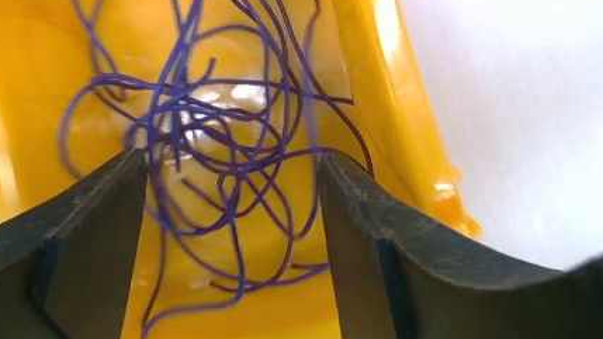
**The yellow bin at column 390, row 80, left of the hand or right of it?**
right

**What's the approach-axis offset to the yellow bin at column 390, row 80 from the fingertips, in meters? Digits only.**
0.015

